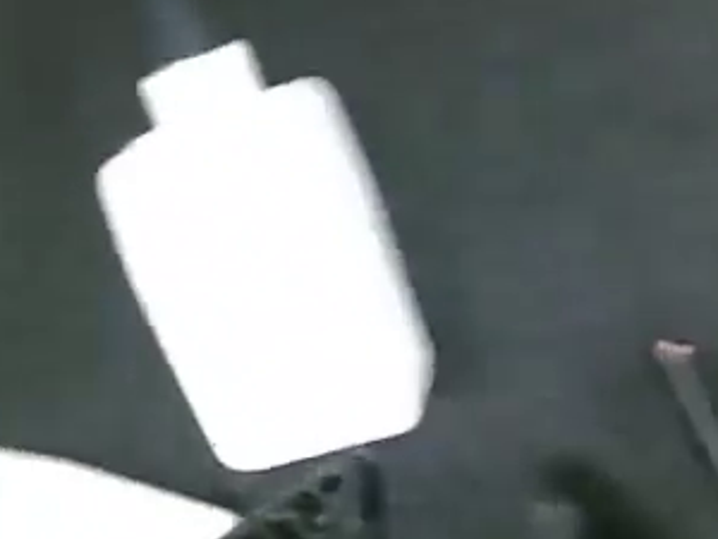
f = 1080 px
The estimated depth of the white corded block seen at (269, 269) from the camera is 15.0 cm.
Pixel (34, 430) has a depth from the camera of 18.5 cm.
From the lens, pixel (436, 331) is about 16.8 cm away.
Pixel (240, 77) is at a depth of 15.3 cm.
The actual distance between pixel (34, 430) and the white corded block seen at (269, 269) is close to 6.0 cm.
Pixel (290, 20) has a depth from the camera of 15.0 cm.
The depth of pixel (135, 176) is 15.5 cm.
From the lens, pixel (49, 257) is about 17.1 cm away.
